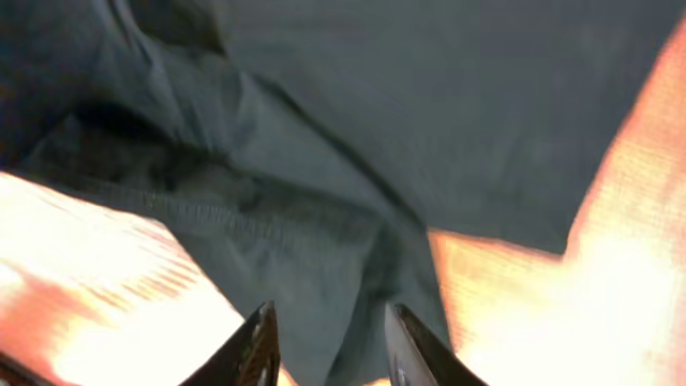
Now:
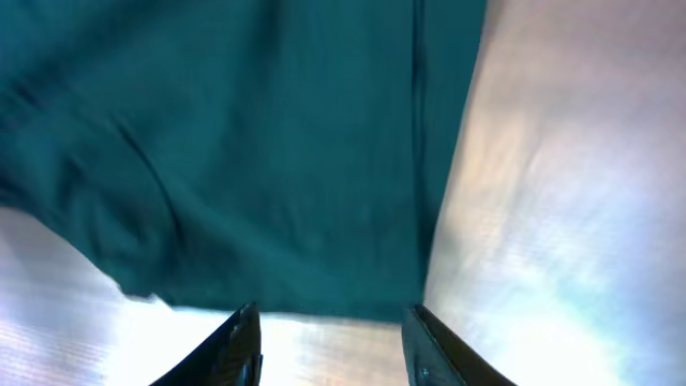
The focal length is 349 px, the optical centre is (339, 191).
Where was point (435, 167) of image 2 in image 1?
[611, 113]
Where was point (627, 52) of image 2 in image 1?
out of view
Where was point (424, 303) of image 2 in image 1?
[567, 241]
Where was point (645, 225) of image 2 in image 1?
out of view
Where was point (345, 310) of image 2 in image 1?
[485, 234]
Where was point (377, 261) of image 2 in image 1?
[531, 190]
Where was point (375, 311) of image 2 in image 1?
[515, 240]
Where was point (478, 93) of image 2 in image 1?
[668, 56]
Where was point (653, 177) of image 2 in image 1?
out of view
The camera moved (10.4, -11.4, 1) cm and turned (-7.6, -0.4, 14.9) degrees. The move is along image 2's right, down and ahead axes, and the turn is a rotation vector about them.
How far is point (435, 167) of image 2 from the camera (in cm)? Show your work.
In image 1: (611, 113)
Lens distortion: small
Corrected for the turn = (611, 113) rotated by (7.6, 0.4, -14.9) degrees = (593, -11)
Shift in y = -11 - 167 = -178 px
Pixels from centre = -11 - 191 = -202 px
Depth = (focal length * move down - pixels from centre * move ahead) / shift = (349 * (-11.4) - (-202) * 1) / (-178) = (-3978.6 - (-202)) / (-178) = -3776.6 / (-178) = 21.2 cm
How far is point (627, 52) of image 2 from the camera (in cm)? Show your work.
In image 1: out of view, so can't triangulate
Depth: about 18.0 cm
